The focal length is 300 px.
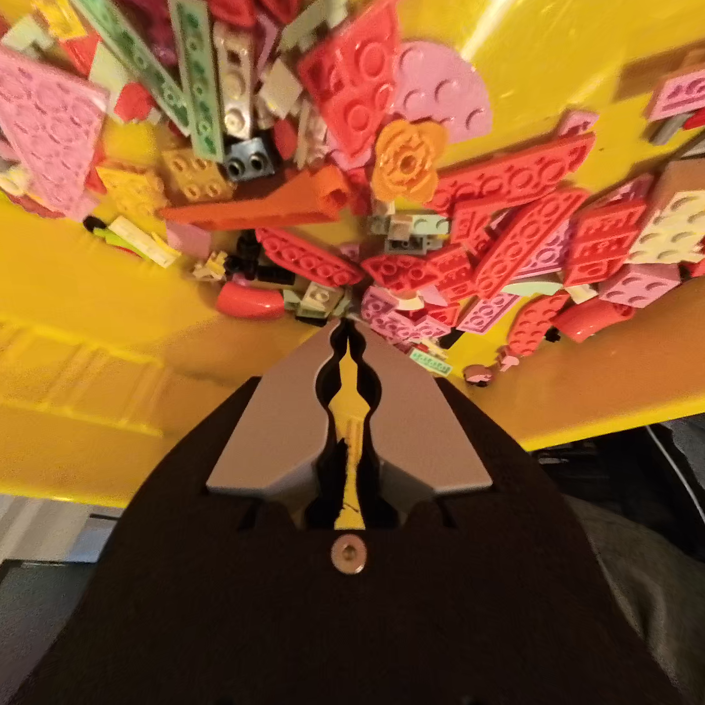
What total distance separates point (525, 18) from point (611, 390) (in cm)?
13.8

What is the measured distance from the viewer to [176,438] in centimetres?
11.6

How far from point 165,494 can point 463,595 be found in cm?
6.0

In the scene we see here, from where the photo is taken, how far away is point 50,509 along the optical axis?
1.615m

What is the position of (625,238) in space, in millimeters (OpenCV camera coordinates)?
(93, -39, 100)

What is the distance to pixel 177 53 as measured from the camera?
0.070 m

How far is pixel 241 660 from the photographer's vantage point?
0.040 m

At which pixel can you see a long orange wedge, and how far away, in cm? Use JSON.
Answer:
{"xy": [252, 208], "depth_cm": 9.6}

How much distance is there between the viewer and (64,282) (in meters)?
0.118

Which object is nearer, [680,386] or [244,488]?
[244,488]

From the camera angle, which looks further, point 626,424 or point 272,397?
point 626,424

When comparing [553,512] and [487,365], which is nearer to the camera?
[553,512]

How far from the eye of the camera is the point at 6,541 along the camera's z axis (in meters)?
1.454

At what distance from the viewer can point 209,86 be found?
0.076 m

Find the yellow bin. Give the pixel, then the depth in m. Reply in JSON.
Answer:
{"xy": [95, 305], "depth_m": 0.120}

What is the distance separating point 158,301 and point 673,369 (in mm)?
217

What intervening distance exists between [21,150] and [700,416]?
0.498m

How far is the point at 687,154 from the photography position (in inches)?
3.31

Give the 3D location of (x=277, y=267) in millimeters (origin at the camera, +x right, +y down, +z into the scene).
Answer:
(-34, -39, 135)
